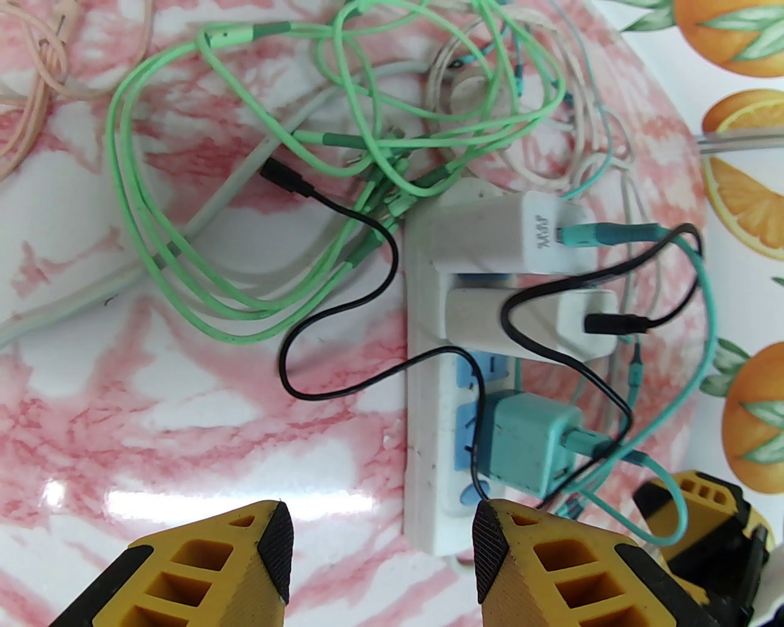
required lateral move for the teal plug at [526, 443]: right
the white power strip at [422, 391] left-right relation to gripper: right
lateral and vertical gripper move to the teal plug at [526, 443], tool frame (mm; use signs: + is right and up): [68, -38]
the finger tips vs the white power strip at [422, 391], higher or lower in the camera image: lower
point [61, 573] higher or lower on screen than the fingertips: lower
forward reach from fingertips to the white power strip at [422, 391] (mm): 89
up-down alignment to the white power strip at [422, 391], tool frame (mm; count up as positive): -34
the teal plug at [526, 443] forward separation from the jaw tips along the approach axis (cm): 5.4
